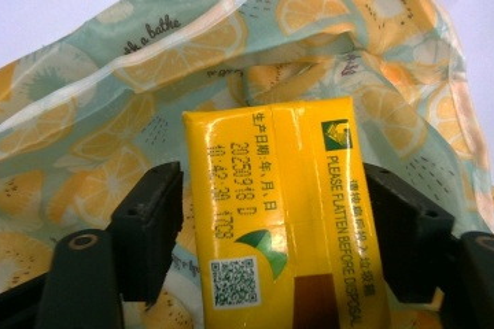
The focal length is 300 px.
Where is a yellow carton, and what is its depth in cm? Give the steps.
Location: (287, 240)
Edge pixels: (196, 229), (371, 211)
Apparent size = √((371 - 196)² + (229 - 211)²) = 176 px
True size ≈ 3.7 cm
Depth = focal length × true size / apparent size = 300 × 3.7 / 176 = 6.3 cm
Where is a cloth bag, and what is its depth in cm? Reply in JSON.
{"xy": [65, 124], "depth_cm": 10.5}
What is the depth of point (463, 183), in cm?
10.2
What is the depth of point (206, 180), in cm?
6.3
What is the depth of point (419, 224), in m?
0.067
